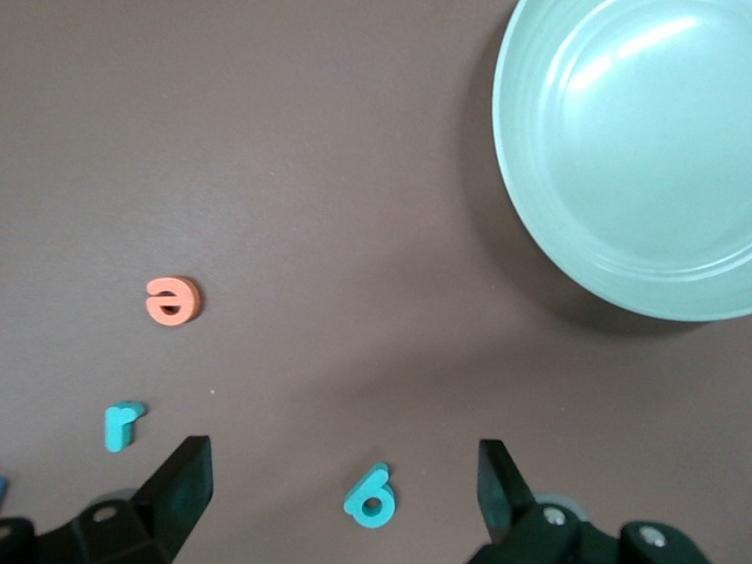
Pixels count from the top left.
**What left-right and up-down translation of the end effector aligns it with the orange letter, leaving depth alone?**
left 9.5cm, up 4.0cm

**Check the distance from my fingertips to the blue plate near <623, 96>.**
21.3cm

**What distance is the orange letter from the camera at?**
23.4cm

